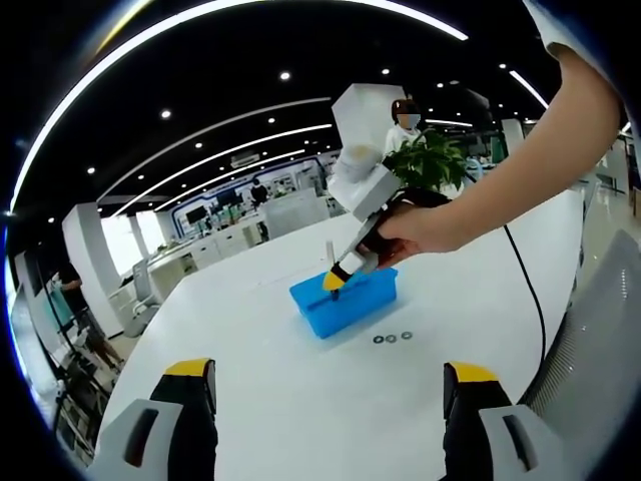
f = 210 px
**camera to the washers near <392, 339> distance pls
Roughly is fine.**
28 centimeters.

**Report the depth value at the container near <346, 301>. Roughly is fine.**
31 centimeters.

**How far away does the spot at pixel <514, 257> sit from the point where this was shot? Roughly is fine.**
35 centimeters.

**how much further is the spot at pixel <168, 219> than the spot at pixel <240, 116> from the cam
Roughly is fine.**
131 centimeters.

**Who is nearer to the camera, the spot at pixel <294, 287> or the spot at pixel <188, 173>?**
The spot at pixel <294, 287>.

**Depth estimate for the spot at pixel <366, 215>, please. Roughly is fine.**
23 centimeters.

